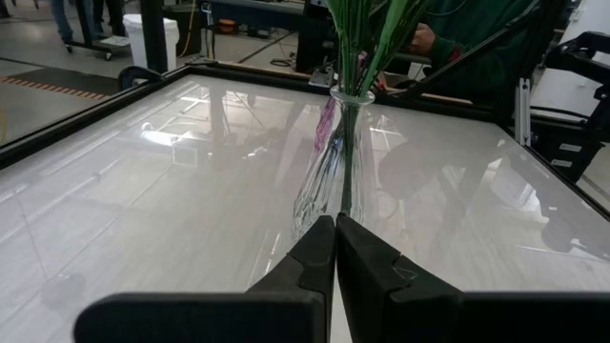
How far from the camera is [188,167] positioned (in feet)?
1.33

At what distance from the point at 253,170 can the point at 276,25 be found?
755mm

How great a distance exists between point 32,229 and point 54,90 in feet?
11.68

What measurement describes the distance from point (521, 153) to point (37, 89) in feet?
12.83

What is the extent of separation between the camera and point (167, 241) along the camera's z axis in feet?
0.96

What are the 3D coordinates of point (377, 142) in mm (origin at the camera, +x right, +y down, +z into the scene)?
(127, -59, 556)

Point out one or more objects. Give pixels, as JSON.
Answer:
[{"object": "clear vase", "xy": [334, 166]}]

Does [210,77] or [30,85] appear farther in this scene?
[30,85]

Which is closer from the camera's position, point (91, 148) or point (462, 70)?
point (91, 148)

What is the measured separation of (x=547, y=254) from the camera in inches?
13.93

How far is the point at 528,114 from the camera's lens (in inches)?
26.21

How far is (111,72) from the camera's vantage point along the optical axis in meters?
3.55

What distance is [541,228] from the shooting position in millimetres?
396

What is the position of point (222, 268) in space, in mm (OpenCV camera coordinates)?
(-76, 83, 276)

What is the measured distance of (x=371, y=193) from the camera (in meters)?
0.41

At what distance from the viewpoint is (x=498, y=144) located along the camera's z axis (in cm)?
62.8

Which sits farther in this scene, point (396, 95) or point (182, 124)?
point (396, 95)

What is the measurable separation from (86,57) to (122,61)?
512 millimetres
